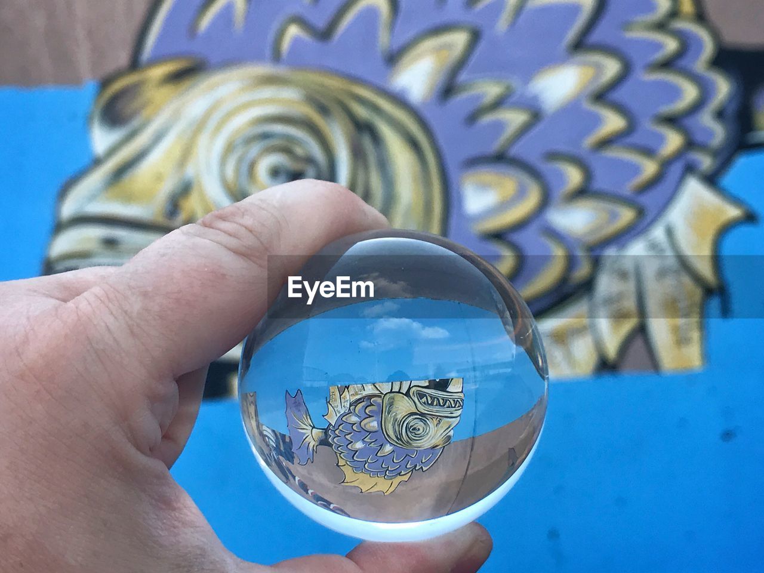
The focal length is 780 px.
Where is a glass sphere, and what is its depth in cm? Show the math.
Location: (393, 386)
Opposite edges: (349, 535), (439, 237)
Apparent span = √((439 - 349)² + (535 - 237)²) = 311 px
True span ≈ 8.0 cm
Distance = focal length · true span / apparent span = 780 · 8.0 / 311 = 20.1 cm
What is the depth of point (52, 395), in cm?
17.9
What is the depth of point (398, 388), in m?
0.191
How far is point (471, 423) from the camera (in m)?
0.196
